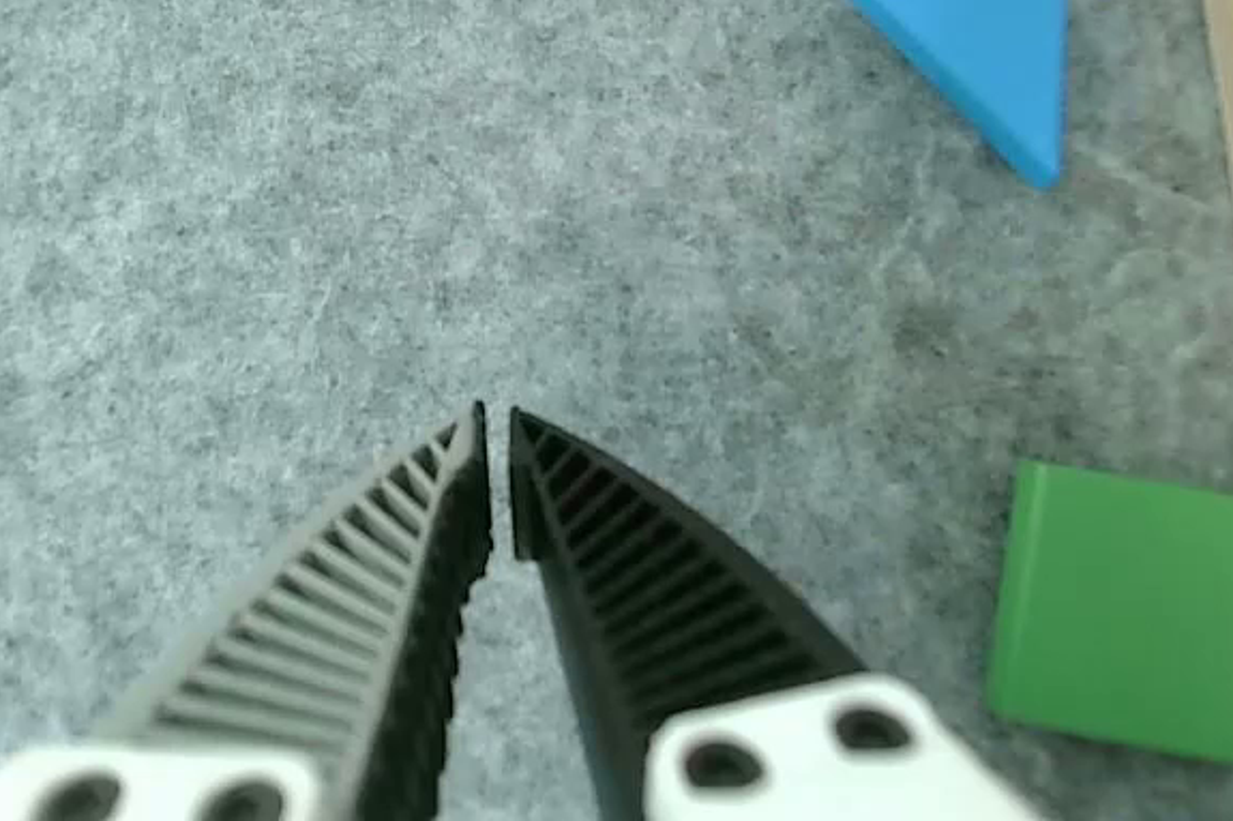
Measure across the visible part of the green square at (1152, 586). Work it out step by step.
Actual span: about 3.4 cm
Edges: (1129, 744), (1168, 488)
Span in pixels = sqrt((1168 - 1129)^2 + (744 - 488)^2) = 259 px
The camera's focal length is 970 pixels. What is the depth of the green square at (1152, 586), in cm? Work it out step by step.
Depth = focal length * actual span / span in pixels = 970 * 3.4 / 259 = 12.7 cm
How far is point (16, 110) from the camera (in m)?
0.182
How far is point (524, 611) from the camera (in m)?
0.152
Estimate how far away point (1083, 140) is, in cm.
15.2
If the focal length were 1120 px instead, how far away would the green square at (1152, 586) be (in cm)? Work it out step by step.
Depth = focal length * actual span / span in pixels = 1120 * 3.4 / 259 = 14.7 cm
